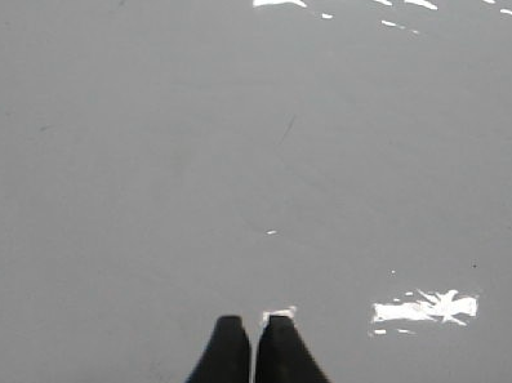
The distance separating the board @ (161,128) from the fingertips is 19cm.
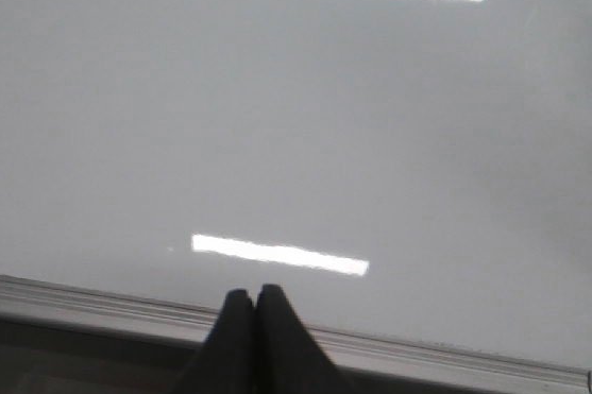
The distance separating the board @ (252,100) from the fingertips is 18cm.
